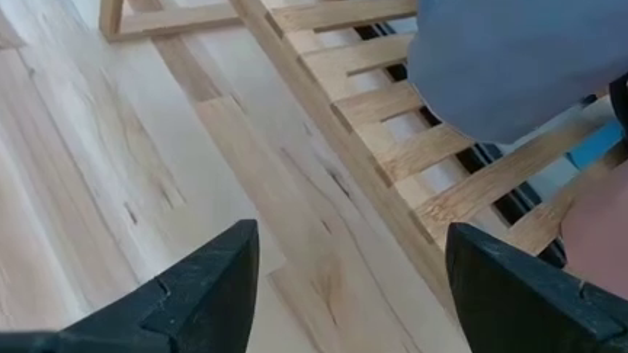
additional distance point (x=54, y=166) beyond point (x=602, y=240): 122 millimeters
distance from point (x=602, y=240) to point (x=54, y=166): 317 millimeters
deeper object, point (x=5, y=170) vs point (x=284, y=61): point (x=5, y=170)
straight-line distance point (x=359, y=137) to point (x=5, y=170): 240 millimeters
farther target (point (x=268, y=79), point (x=359, y=137)): point (x=268, y=79)
